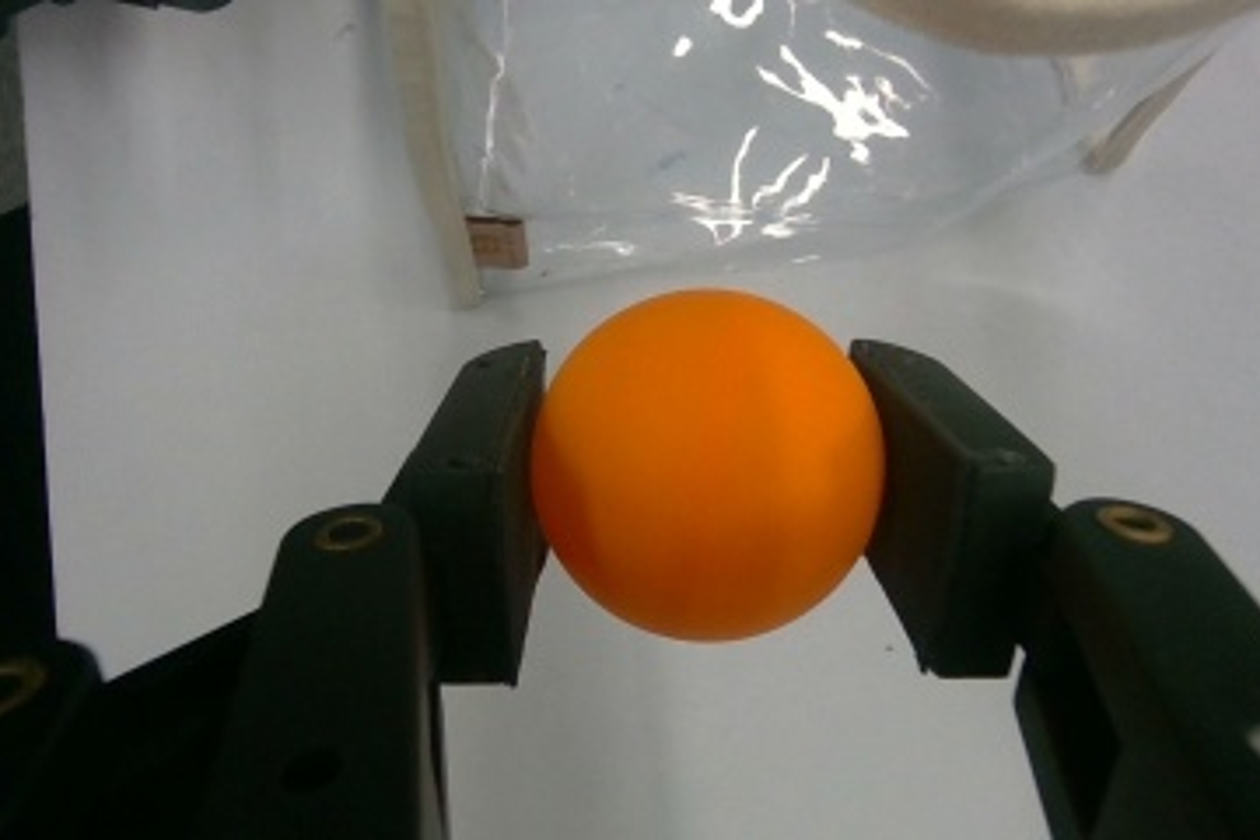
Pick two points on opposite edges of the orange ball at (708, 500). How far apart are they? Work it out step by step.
True size ≈ 4.2 cm
Opposite edges: (708, 292), (708, 638)
Size in the image = 638 − 292 = 346 px
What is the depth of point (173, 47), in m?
0.30
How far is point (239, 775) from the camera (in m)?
0.05
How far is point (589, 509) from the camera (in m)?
0.09
